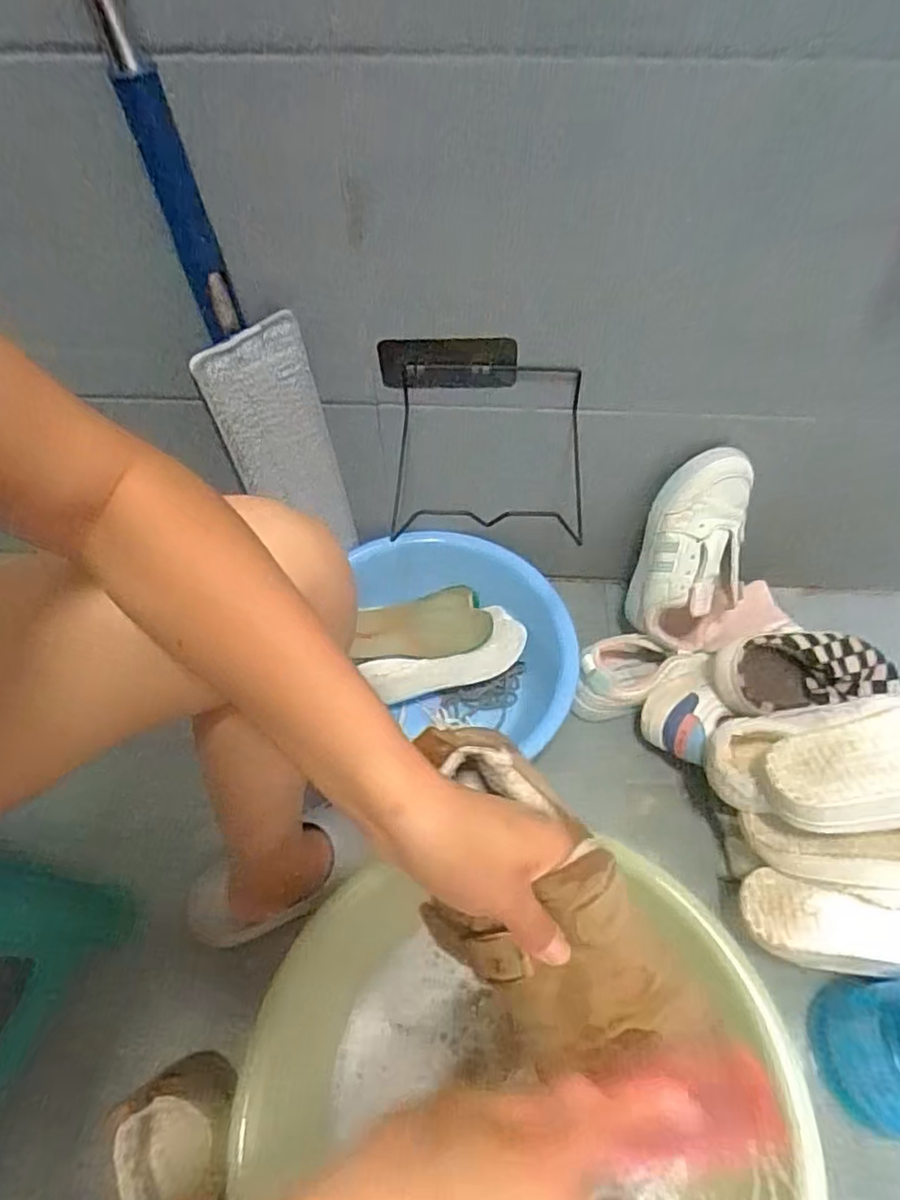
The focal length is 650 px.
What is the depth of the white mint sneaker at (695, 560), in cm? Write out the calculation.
Edges: (725, 446), (670, 649)
Actual span parallel to the image plane ≈ 23.3 cm
Span in pixels = √((725 − 670)² + (649 − 446)²) = 210 px
Depth = focal length × actual span / span in pixels = 650 × 23.3 / 210 = 72.1 cm
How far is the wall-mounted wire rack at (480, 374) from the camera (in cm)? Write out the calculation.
Edges: (485, 337), (485, 530)
Actual span parallel to the image plane ≈ 21.2 cm
Span in pixels = 530 − 337 = 193 px
Depth = focal length × actual span / span in pixels = 650 × 21.2 / 193 = 71.4 cm
